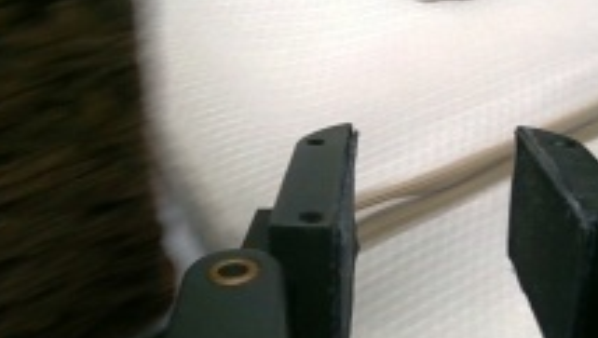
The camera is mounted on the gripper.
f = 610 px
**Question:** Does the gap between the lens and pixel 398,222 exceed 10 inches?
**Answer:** No

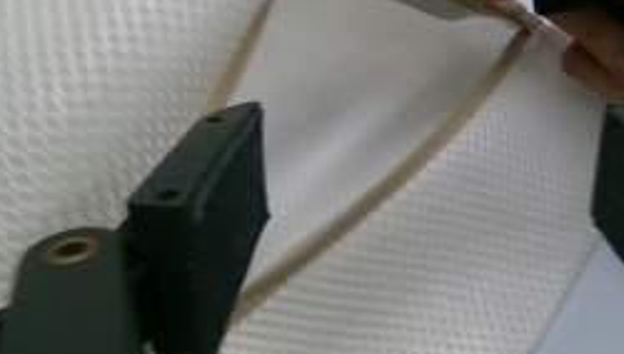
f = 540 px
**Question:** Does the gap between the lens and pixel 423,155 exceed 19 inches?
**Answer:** No

